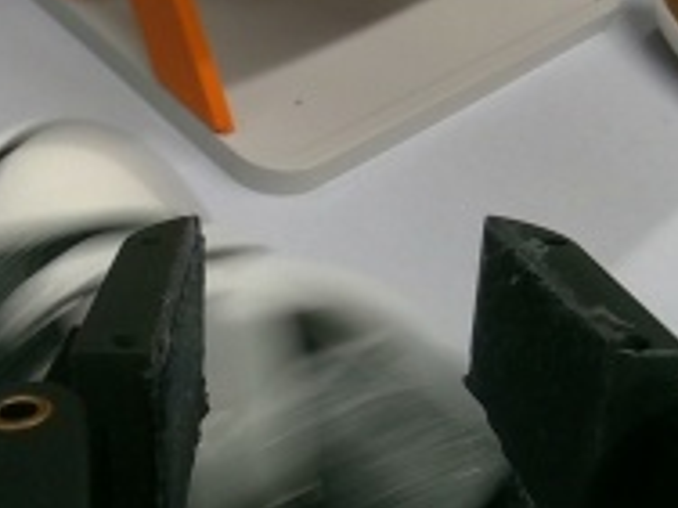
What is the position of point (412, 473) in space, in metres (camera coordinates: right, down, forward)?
(0.019, 0.058, 0.212)

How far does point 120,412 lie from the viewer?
0.070m

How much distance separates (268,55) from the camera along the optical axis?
0.316 m

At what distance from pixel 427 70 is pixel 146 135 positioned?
12.2cm

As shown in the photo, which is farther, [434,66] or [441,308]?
[434,66]

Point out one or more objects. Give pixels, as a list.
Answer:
- blurred sneaker (34, 243)

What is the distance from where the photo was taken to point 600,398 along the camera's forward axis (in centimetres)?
7.6

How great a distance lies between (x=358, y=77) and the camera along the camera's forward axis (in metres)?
0.317

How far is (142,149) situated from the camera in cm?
27.7

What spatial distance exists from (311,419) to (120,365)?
15.2cm

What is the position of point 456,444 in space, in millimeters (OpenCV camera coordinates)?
(32, 52, 220)

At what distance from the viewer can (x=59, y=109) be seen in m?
0.286

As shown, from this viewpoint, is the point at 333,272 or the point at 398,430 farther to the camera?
the point at 333,272

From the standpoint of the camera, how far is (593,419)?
0.078m

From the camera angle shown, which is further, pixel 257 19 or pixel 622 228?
pixel 257 19

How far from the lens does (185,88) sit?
27.4cm

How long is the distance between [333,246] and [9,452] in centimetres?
20.7

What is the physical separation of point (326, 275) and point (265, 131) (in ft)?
0.209
